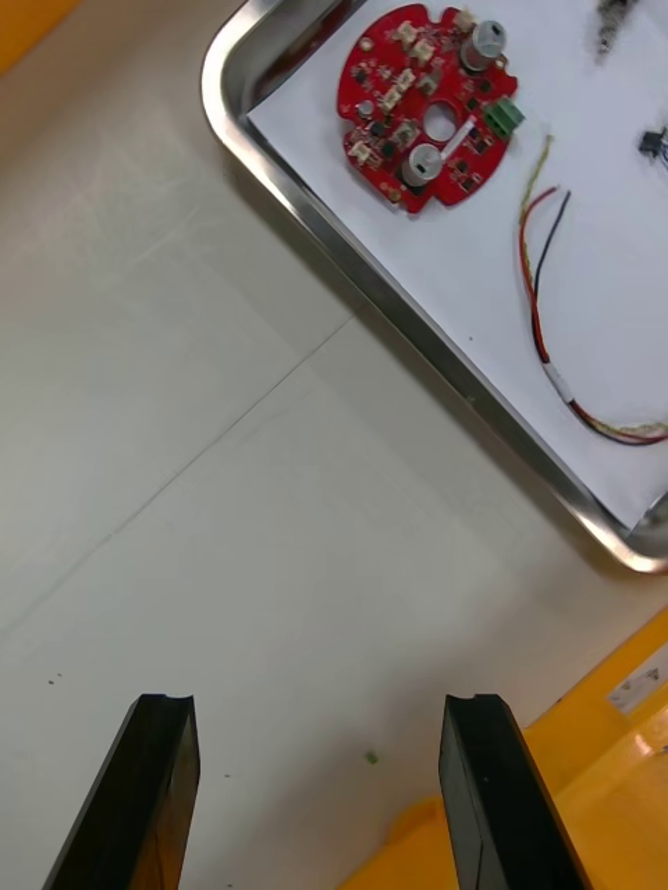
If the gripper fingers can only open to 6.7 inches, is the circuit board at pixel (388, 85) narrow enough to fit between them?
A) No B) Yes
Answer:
B) Yes
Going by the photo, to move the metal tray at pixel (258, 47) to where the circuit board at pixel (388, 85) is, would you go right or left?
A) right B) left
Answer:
A) right
